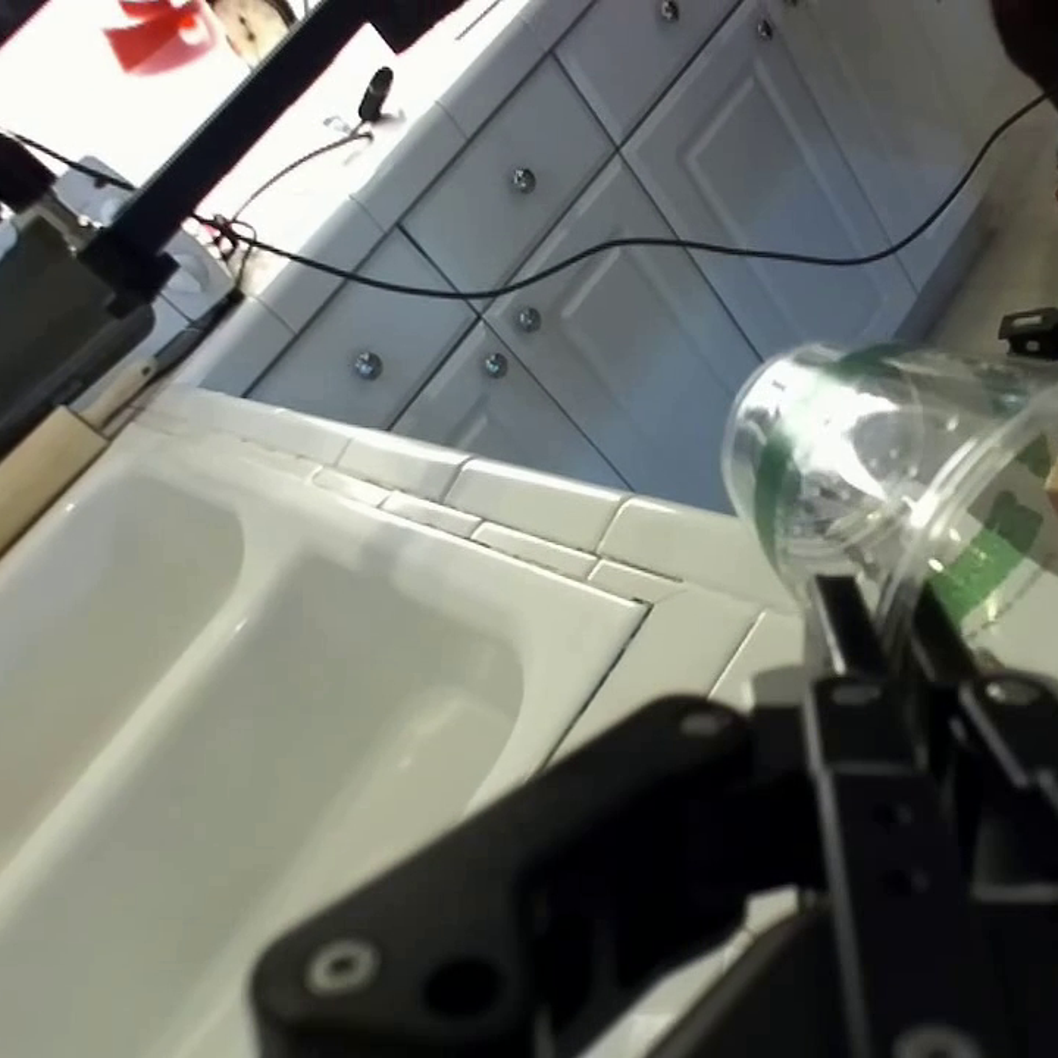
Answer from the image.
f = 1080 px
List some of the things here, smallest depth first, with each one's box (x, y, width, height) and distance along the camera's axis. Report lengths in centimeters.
1. white cabinet: [247, 231, 226, 197]; 120.0 cm
2. white cabinet: [392, 325, 231, 164]; 132.3 cm
3. white cabinet: [488, 162, 270, 346]; 149.1 cm
4. white cabinet: [625, 0, 289, 356]; 156.2 cm
5. white cabinet: [774, 0, 206, 287]; 185.3 cm

